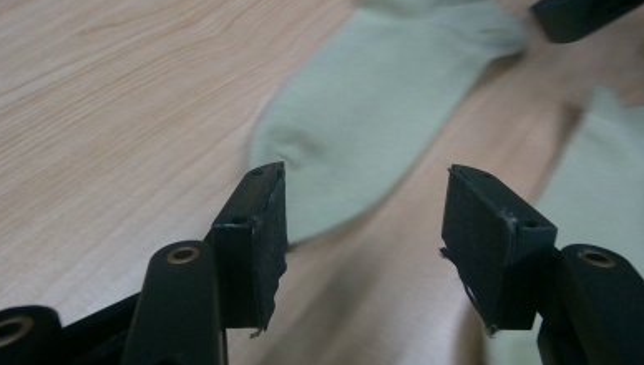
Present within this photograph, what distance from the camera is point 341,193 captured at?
15.6 cm

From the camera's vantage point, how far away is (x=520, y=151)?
171 millimetres

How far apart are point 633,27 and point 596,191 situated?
0.135m

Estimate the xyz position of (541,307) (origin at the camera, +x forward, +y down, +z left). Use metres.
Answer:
(0.073, 0.026, -0.046)

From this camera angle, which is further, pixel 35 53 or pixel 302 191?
pixel 35 53

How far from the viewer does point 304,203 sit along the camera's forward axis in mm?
153

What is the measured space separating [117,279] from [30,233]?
4.0 cm

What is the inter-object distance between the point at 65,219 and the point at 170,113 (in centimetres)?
6.1

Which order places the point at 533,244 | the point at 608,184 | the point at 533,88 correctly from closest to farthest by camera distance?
1. the point at 533,244
2. the point at 608,184
3. the point at 533,88

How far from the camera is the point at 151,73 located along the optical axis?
0.178 meters

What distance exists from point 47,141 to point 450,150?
18.0 cm

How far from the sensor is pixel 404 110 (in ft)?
0.583

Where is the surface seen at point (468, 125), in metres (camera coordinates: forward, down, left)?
(0.176, -0.028, -0.073)

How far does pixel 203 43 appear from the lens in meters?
0.189

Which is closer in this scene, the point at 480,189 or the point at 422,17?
the point at 480,189

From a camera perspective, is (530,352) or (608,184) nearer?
(530,352)

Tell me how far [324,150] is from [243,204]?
8.8 centimetres

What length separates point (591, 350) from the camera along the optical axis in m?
0.054

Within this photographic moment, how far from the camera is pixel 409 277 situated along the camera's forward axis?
0.142m

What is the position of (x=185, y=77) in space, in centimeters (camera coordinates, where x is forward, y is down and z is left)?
(17.8, -5.2, 6.7)

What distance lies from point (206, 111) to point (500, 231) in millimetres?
140

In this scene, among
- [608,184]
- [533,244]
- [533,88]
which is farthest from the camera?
[533,88]

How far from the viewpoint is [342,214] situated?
15.2 centimetres
